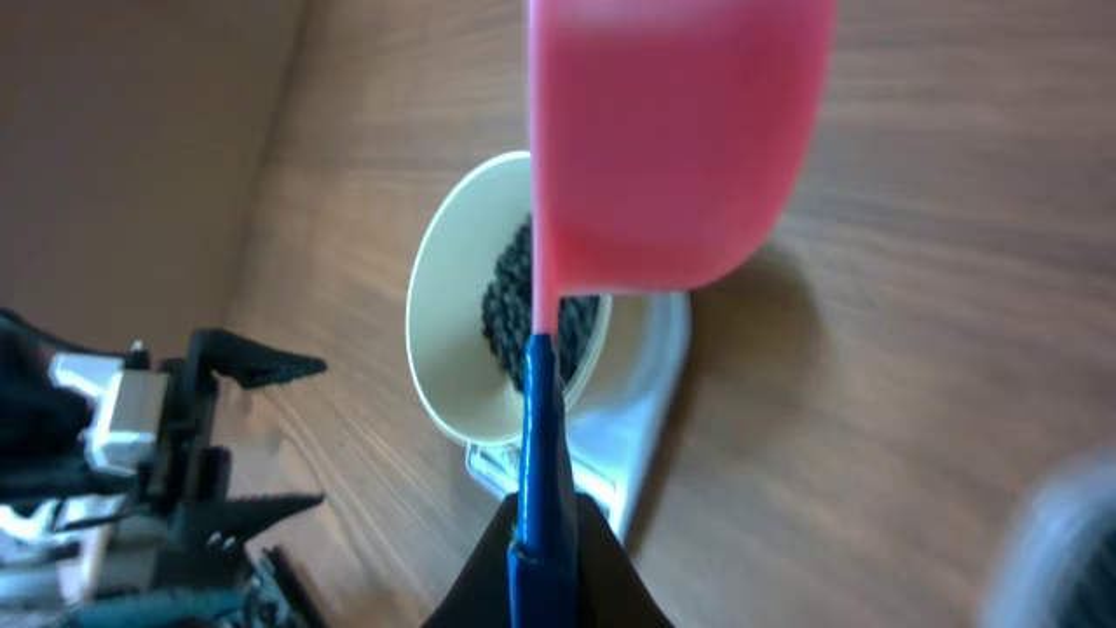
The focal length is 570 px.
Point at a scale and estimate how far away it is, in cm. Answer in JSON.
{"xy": [614, 426], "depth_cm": 34.7}
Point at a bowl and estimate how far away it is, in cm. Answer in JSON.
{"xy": [471, 398], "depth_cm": 36.4}
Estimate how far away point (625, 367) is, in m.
0.311
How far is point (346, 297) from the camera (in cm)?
66.6
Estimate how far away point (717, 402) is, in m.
0.330
